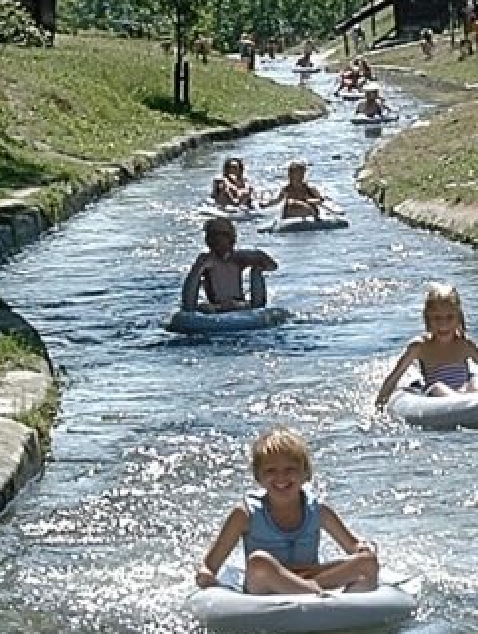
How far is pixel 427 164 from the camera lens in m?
32.9

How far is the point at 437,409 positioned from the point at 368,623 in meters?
4.90

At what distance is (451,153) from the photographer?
33.0 m

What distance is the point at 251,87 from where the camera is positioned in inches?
2426

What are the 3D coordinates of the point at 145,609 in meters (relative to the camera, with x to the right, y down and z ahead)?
(-0.44, 1.38, 10.86)

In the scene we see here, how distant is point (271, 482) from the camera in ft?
36.2

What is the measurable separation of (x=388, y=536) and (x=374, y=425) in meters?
3.14

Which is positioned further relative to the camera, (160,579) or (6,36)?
(6,36)

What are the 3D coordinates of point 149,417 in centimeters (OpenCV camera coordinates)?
(-63, 70, 1593)

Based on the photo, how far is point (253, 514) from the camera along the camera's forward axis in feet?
36.4

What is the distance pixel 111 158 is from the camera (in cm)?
3897

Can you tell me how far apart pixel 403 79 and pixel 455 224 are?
46.1 m

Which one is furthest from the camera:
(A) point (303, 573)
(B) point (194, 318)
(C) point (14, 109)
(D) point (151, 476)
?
(C) point (14, 109)

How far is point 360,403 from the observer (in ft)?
53.2

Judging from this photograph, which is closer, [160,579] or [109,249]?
[160,579]

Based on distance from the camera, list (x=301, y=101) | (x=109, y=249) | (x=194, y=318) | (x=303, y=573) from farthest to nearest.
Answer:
(x=301, y=101) → (x=109, y=249) → (x=194, y=318) → (x=303, y=573)

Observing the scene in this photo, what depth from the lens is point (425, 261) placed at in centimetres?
2420

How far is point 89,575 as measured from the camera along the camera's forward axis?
1152 cm

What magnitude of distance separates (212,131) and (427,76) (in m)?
24.7

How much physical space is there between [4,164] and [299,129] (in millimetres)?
19037

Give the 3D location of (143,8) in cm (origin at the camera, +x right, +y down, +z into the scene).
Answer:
(-224, -720, 5316)

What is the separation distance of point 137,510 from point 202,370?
511 cm

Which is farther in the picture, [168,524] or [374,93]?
[374,93]
